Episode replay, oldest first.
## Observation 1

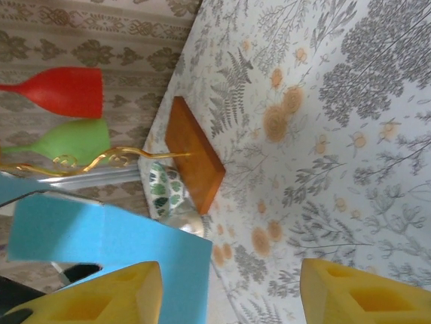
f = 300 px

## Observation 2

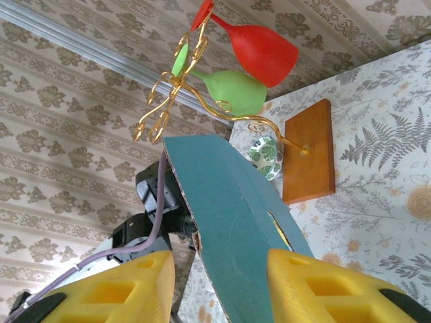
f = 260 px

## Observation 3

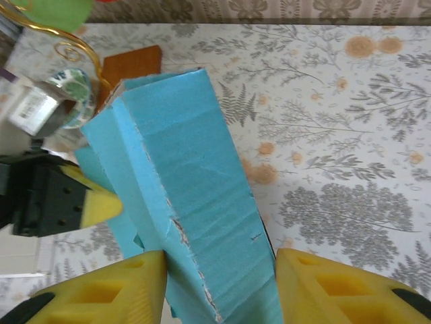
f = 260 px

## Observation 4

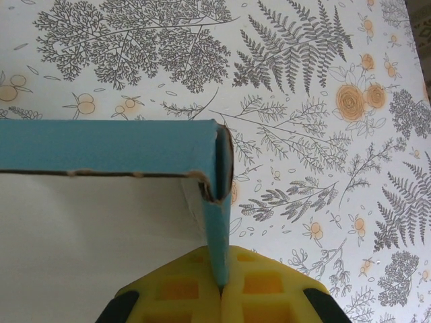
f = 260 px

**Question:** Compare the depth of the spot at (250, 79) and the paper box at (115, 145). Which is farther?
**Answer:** The spot at (250, 79)

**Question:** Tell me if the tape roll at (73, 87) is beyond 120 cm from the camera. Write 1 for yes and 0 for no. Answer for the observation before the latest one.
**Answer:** 0

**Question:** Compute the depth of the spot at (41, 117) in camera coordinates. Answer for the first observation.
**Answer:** Around 65.9 cm

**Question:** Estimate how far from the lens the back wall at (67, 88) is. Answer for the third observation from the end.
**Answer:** Around 78.5 cm

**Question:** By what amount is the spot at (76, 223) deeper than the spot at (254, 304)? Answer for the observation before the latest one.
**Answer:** Around 13.3 cm

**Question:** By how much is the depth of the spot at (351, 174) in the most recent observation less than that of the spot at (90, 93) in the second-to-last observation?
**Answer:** 18.2 cm

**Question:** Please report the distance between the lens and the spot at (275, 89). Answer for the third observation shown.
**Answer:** Around 41.5 cm

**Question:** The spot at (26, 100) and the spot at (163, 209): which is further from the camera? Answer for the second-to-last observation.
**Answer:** The spot at (26, 100)

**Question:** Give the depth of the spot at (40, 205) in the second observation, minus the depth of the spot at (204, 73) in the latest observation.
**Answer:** 52.2 cm

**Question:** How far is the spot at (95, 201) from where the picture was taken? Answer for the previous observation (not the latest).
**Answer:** Around 22.6 cm

